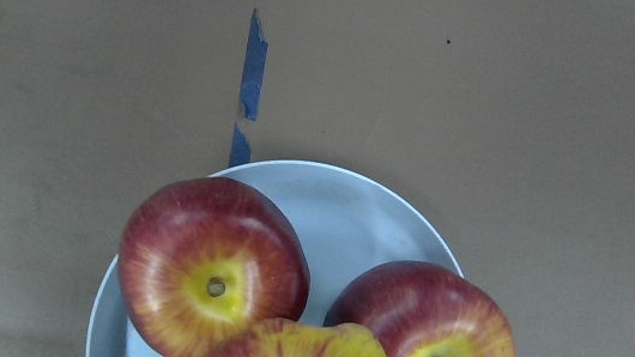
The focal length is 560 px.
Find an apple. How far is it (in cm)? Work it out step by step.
Position in the image: (212, 264)
Edges: (128, 308), (288, 221)
Size in pixels = √((288 - 128)² + (308 - 221)²) = 182 px
True size ≈ 6.8 cm
Distance = focal length × true size / size in pixels = 560 × 6.8 / 182 = 20.9 cm
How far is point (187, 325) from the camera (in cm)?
19.8
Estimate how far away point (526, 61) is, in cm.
27.8
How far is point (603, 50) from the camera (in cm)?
28.1
